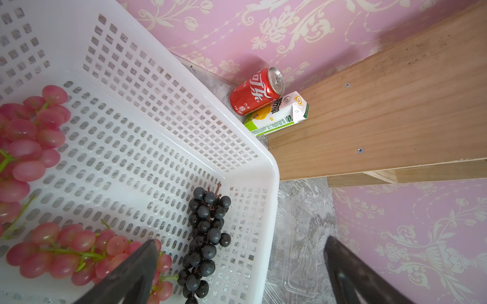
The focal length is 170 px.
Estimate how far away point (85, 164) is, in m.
0.201
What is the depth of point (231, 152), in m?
0.290
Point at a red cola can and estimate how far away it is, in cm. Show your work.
Position in the image: (261, 89)
Edge pixels: (249, 79), (266, 105)
Span in pixels = √((266 - 249)² + (105 - 79)²) = 31 px
True span ≈ 6.0 cm
Depth = focal length × true span / span in pixels = 170 × 6.0 / 31 = 32.9 cm
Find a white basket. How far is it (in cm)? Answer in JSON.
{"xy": [156, 140], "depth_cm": 26.7}
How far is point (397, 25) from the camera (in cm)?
31.8
